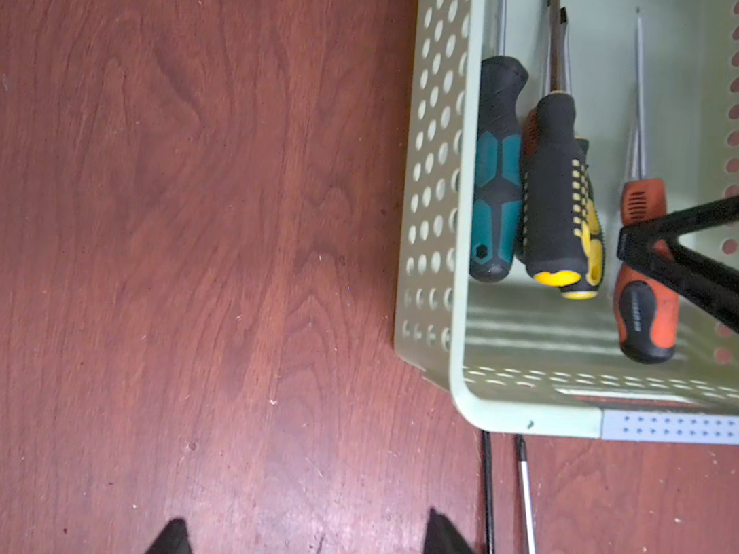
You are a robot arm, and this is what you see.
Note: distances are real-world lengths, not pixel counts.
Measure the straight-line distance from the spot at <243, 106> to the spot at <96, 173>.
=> 8.0 cm
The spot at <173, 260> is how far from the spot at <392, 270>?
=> 11.7 cm
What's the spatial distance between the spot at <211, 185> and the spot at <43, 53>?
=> 10.0 cm
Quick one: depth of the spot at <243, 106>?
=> 23.2 cm
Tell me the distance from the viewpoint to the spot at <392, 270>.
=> 25.5 cm
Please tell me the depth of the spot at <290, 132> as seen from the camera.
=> 23.9 cm
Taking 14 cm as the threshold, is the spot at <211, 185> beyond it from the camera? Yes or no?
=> yes
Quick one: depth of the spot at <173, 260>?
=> 22.0 cm
